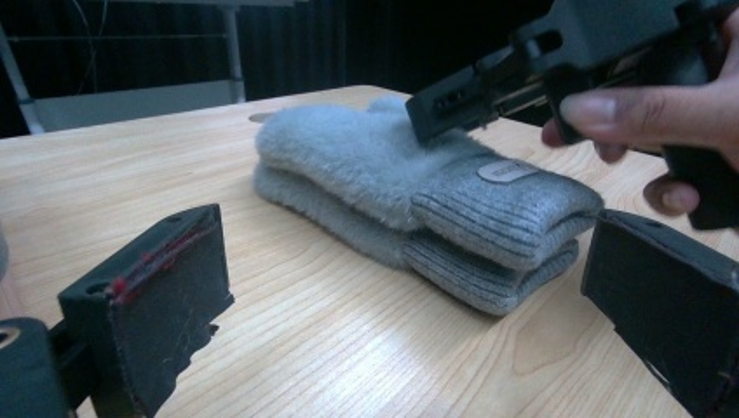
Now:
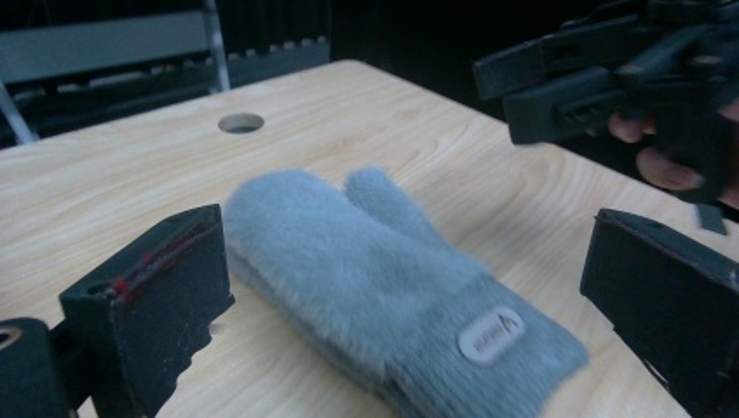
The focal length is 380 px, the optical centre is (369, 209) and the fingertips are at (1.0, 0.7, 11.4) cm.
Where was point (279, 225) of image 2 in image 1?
[309, 123]
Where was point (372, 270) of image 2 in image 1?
[396, 141]
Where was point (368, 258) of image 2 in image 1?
[393, 133]
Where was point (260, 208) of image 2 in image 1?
[293, 119]
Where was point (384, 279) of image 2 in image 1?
[407, 148]
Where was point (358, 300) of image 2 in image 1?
[384, 163]
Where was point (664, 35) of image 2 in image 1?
out of view
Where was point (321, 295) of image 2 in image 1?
[350, 160]
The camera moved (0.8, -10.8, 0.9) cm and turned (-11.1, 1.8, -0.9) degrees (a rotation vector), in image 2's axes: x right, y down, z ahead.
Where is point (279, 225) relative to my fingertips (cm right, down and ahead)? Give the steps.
Same point in image 1: (309, 123)
Lens distortion: small
Without the rotation = (309, 123) rotated by (11.1, -1.8, 0.9) degrees = (294, 39)
Parallax in y = 39 - 225 = -186 px
Pixels from centre = 39 - 209 = -170 px
Depth = (focal length * move down - pixels from centre * move ahead) / parallax = (380 * (-10.8) - (-170) * 0.9) / (-186) = (-4104 - (-153)) / (-186) = -3951 / (-186) = 21.2 cm
Right of the camera = (x - centre x) * depth / focal length = (279 - 369) * 21.2 / 380 = -5.0 cm
Down from the camera = (y - centre y) * depth / focal length = (225 - 209) * 21.2 / 380 = 0.9 cm
From the fingertips = (right, down, depth) - fingertips = (-5.0, 0.9, 21.2) - (1.0, 0.7, 11.4) = (-6.0, 0.2, 9.8) cm
Would the fingertips close on that exact spot? no
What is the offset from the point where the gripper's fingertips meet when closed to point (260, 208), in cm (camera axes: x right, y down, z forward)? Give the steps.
Same point in image 1: (293, 119)
Lens distortion: small
Without the rotation = (293, 119) rotated by (11.1, -1.8, 0.9) degrees = (277, 34)
Parallax in y = 34 - 208 = -174 px
Pixels from centre = 34 - 209 = -175 px
Depth = (focal length * move down - pixels from centre * move ahead) / parallax = (380 * (-10.8) - (-175) * 0.9) / (-174) = (-4104 - (-157.5)) / (-174) = -3946.5 / (-174) = 22.7 cm
Right of the camera = (x - centre x) * depth / focal length = (260 - 369) * 22.7 / 380 = -6.5 cm
Down from the camera = (y - centre y) * depth / focal length = (208 - 209) * 22.7 / 380 = -0.1 cm
From the fingertips = (right, down, depth) - fingertips = (-6.5, -0.1, 22.7) - (1.0, 0.7, 11.4) = (-7.5, -0.8, 11.3) cm
Would the fingertips close on that exact spot? no
